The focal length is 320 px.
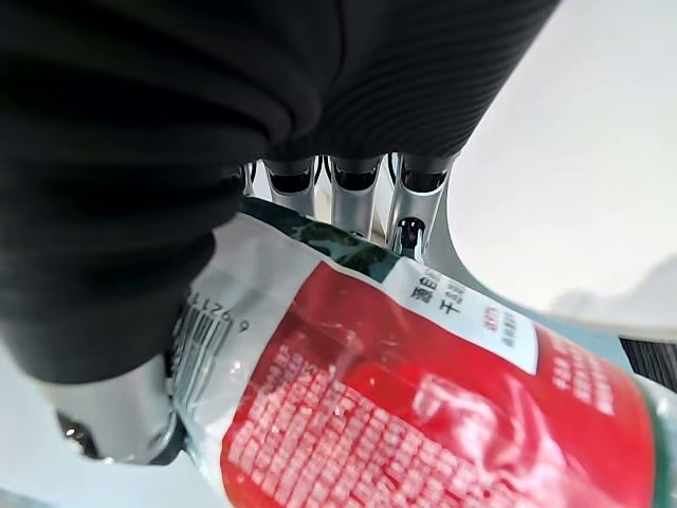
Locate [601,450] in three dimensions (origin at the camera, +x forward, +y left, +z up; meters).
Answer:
(0.064, -0.055, -0.037)

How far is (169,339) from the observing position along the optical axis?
0.073 metres

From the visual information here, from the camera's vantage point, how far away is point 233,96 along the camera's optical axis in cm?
4.5

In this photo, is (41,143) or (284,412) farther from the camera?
(284,412)

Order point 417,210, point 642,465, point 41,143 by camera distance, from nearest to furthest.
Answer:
point 41,143 → point 642,465 → point 417,210

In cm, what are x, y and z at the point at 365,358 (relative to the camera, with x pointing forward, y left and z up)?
(7.2, -0.8, -2.1)

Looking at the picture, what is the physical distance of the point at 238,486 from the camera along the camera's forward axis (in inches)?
2.78

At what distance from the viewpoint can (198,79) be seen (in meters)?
0.042

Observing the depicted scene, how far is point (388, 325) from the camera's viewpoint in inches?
3.03

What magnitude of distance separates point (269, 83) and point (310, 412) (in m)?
0.062

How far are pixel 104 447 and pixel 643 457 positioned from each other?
117 millimetres

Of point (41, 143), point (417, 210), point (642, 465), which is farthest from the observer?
point (417, 210)

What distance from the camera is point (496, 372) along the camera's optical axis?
0.072 metres

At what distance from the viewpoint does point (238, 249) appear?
8.5cm

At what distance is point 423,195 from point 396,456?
91mm

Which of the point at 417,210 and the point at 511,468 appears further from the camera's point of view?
the point at 417,210

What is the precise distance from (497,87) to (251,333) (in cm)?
7.5

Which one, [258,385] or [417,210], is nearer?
[258,385]

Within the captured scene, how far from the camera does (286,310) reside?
77 mm

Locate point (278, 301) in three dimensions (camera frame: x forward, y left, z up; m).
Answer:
(0.078, 0.012, -0.008)

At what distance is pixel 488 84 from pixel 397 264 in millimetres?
46

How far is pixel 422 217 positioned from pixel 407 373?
0.078 m

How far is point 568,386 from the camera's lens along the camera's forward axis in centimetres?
7.1
